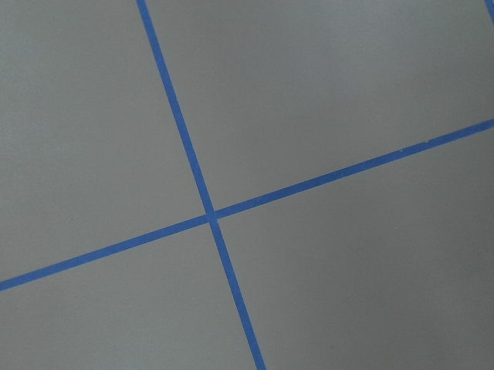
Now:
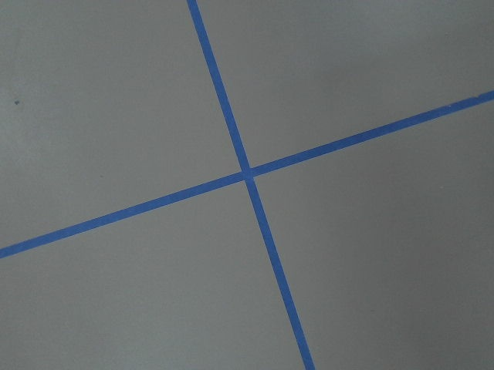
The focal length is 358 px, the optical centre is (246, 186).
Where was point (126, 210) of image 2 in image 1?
[94, 253]
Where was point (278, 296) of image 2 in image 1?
[241, 334]
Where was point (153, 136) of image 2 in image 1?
[121, 180]
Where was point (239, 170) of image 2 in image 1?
[203, 213]
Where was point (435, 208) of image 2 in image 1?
[390, 247]
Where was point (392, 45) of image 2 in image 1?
[347, 94]
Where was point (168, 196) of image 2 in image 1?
[135, 239]
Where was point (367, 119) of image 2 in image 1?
[324, 164]
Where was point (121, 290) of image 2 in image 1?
[89, 331]
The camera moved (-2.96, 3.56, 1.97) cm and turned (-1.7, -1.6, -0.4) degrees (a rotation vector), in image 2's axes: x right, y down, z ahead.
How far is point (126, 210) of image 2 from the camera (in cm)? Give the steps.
Match in image 1: (94, 253)
Lens distortion: small
With the camera's turn undone = (94, 253) rotated by (1.7, 1.6, 0.4) degrees = (106, 240)
Disparity in y = 240 − 210 = 30 px
Pixels from centre = 240 − 186 = 54 px
Depth = (focal length × move down − pixels from centre × move ahead) / disparity = (358 × 3.56 − 54 × 1.97) / 30 = (1274.48 − 106.38) / 30 = 1168.1 / 30 = 38.9 cm
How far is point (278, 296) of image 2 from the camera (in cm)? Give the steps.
Match in image 1: (241, 334)
Lens distortion: small
With the camera's turn undone = (241, 334) rotated by (1.7, 1.6, 0.4) degrees = (250, 322)
Disparity in x = 250 − 278 = -28 px
Pixels from centre = 250 − 246 = 4 px
Depth = (focal length × move right − pixels from centre × move ahead) / disparity = (358 × (-2.96) − 4 × 1.97) / (-28) = (-1059.68 − 7.88) / (-28) = -1067.56 / (-28) = 38.1 cm
